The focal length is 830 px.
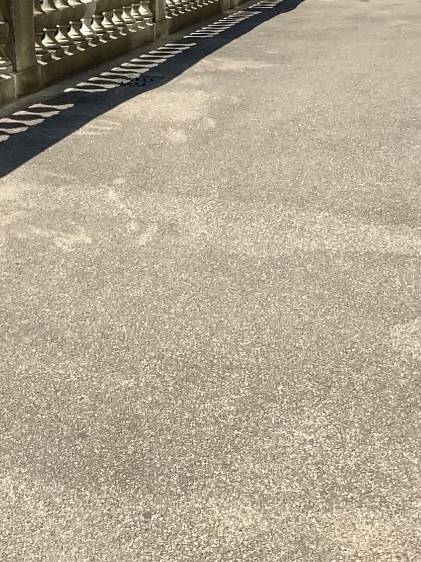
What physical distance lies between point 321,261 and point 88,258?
3.35 ft

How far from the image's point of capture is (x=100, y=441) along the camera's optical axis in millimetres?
2451

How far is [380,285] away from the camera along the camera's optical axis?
11.4ft

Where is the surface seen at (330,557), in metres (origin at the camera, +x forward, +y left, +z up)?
(2.07, -0.28, -0.66)

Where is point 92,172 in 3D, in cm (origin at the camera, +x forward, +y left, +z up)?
(468, 67, 62)

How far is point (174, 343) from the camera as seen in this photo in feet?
9.81

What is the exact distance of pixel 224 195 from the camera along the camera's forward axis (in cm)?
438

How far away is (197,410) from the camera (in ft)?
8.59

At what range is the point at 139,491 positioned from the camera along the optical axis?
88.8 inches

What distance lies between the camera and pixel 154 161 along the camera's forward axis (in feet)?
16.1

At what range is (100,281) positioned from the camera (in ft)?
11.2

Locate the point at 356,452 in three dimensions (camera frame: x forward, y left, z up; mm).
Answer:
(2455, -418, -490)

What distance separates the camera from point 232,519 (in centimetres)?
218

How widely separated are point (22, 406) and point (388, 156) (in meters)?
3.13
